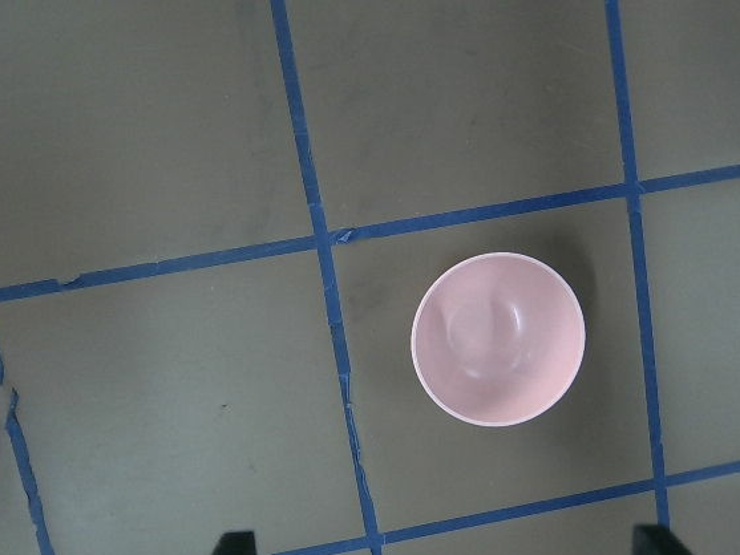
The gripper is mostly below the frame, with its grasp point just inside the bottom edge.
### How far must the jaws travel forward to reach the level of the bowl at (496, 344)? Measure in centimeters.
The bowl at (496, 344) is 31.0 cm ahead.

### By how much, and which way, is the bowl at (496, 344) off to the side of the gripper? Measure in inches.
Looks like 2.4 in to the right.

